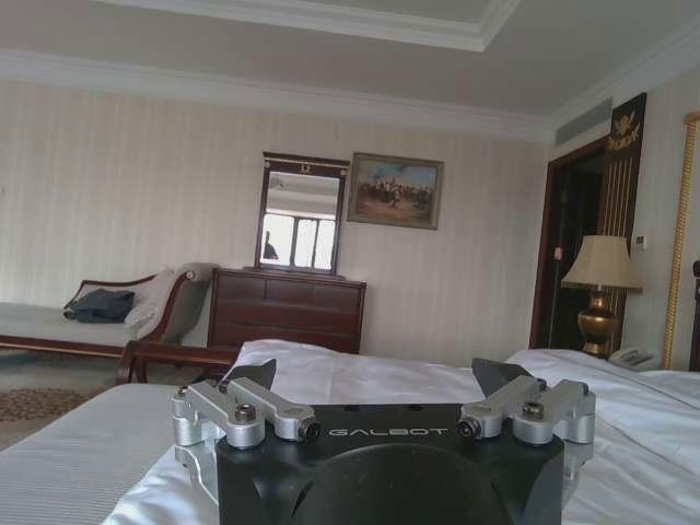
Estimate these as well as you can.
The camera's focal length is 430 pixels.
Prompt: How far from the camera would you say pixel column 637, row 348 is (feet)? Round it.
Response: Approx. 7 feet

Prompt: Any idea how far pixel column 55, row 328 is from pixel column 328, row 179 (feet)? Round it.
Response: Approx. 7 feet

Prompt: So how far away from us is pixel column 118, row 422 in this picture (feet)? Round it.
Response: Approx. 4 feet

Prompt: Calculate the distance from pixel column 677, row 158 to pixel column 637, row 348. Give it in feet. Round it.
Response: Approx. 4 feet

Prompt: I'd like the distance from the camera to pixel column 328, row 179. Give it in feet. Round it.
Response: Approx. 12 feet

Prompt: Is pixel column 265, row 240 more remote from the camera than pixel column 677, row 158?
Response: Yep

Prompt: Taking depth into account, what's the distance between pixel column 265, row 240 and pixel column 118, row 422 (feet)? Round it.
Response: Approx. 8 feet

